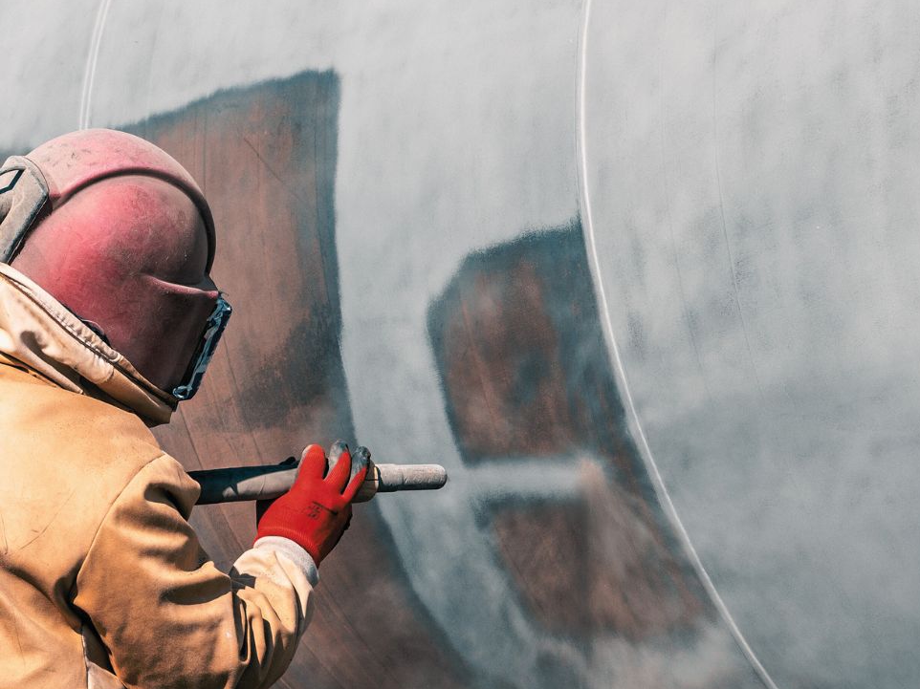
farther from camera: the surface at 298,425 or the suit sleeve? The surface at 298,425
Report the point-to-point distance between the sandblast hose at pixel 288,472 and the helmet visor at pixel 205,350. Measure in feet. Roughly 0.7ft
camera to the sandblast hose distance pls
Measure in feet. Roughly 10.0ft
Estimate how far the red glove at pixel 317,502 lies from the suit sleeve at pixel 189,603 in the physical scene. Measure in feet. Roughly 1.0ft
What's the as-the-crow-flies distance from the surface at 56,337 to the surface at 298,425? Measure in feet. Roughly 2.5ft
Depth to the helmet visor, please. Measure in feet. Roughly 9.8ft
